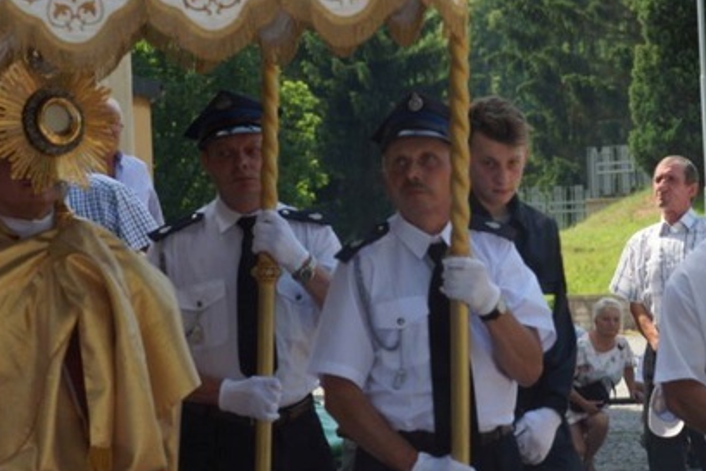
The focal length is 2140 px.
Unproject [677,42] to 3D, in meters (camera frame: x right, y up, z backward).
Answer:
(7.93, 4.72, -52.03)

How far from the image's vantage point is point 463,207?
21.0ft

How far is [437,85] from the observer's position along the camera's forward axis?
55.4m

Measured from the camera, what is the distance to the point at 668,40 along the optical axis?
2051 inches

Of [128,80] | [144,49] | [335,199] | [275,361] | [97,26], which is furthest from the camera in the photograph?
[335,199]

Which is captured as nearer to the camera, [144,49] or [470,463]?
[470,463]

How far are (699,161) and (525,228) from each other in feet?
144

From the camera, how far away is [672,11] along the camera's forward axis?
51.9 metres

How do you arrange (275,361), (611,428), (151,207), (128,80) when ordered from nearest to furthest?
(275,361)
(151,207)
(128,80)
(611,428)

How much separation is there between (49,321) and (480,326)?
1.32m

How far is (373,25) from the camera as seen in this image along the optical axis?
5.99m

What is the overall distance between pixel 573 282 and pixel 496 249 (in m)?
37.5

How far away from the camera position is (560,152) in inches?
2579

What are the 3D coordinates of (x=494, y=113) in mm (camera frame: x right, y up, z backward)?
(482, 418, -7267)

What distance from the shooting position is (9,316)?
640cm

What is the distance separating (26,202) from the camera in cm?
653

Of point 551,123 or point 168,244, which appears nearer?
point 168,244

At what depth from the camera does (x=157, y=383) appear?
655cm

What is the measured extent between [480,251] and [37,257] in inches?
55.6

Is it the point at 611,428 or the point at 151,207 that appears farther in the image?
the point at 611,428

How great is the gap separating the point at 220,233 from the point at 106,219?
731mm

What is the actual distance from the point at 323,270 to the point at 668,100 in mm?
45407

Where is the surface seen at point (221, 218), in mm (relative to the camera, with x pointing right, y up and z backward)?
(-461, 61, -7510)
